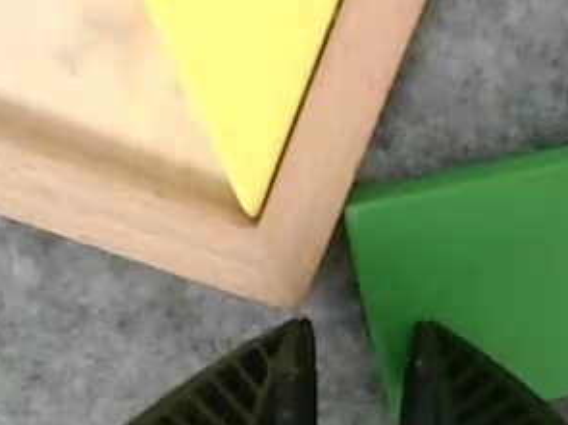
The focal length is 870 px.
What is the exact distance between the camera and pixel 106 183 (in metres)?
0.119

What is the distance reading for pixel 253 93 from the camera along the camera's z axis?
11.5 centimetres

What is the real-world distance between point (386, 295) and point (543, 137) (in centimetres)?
3.3

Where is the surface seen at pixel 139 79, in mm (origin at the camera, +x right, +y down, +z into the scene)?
(-20, -18, 122)

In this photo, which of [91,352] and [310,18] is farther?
[91,352]

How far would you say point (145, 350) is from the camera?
0.437 feet

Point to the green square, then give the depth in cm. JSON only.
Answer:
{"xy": [486, 274], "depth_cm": 12.0}

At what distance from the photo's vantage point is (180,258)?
121 millimetres

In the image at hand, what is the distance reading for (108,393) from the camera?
0.442 ft

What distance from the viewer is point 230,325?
0.132 metres

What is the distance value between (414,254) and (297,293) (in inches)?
0.68

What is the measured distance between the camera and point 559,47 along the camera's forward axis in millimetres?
121

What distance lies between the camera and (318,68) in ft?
0.375

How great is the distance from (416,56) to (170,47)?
1.35 inches

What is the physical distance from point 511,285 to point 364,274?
0.068 feet

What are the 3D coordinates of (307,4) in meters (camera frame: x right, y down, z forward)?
(0.003, -0.027, 0.112)
